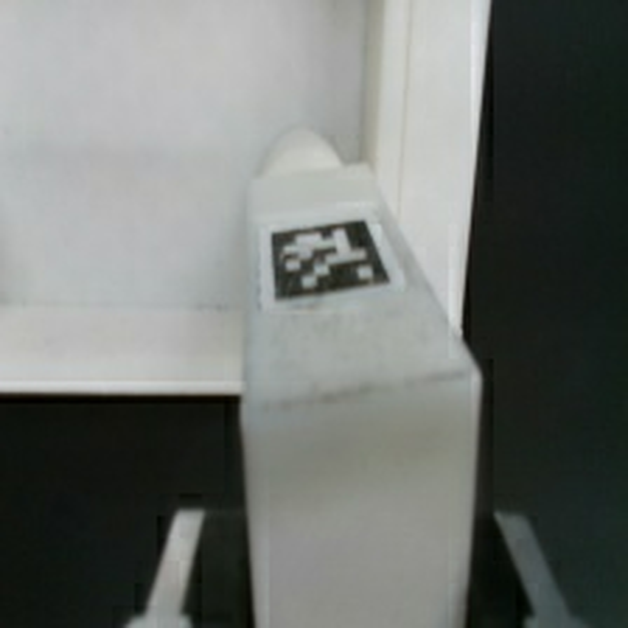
From the viewpoint of this shot, is the spot at (x=164, y=413) under 8.7 cm away?
No.

Looking at this photo, what's the depth of the spot at (x=88, y=489)?
16.3 cm.

camera to the spot at (x=606, y=105) distance pls
14.9 cm.

How much distance lies between the spot at (x=536, y=85) and the spot at (x=164, y=413), point to point?
14.2 cm.

